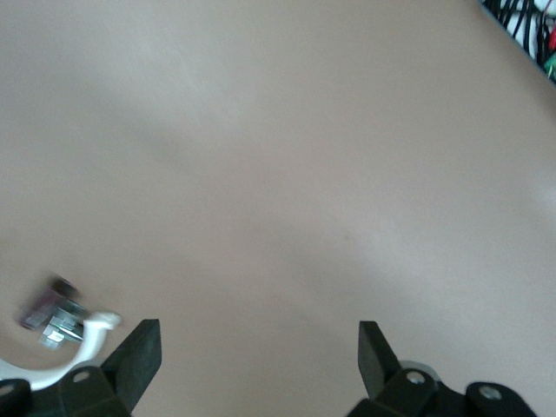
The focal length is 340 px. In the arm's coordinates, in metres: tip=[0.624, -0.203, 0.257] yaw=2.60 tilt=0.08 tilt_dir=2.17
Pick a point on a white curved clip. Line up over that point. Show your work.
White curved clip: pixel (99, 323)
Going straight down, the gripper lands at: (257, 238)
Offset right in the image ≈ -0.192 m
Offset up in the image ≈ -0.096 m
Image right, in the arm's axes = (cos(yaw), sin(yaw)) = (cos(2.60), sin(2.60)) = (-0.857, 0.516)
Image up, in the arm's axes = (-sin(yaw), cos(yaw)) = (-0.516, -0.857)
Move = offset right × image right + offset up × image up = -0.192 × (-0.857, 0.516) + (-0.096) × (-0.516, -0.857) = (0.214, -0.017) m
Target = tip + move = (0.624, -0.203) + (0.214, -0.017) = (0.838, -0.220) m
Distance to move = √(0.214² + (-0.017)²) = 0.215 m
Lined up before the move (within 0.02 m)? 0.215 ≥ 0.02, so no
